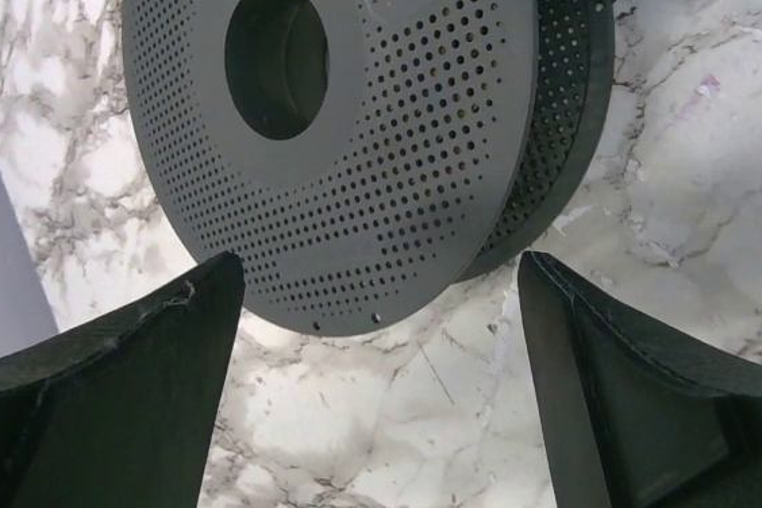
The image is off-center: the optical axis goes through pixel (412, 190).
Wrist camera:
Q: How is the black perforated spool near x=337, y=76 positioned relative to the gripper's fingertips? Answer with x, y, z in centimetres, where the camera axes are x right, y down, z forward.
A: [-1.7, -5.5, 3.8]
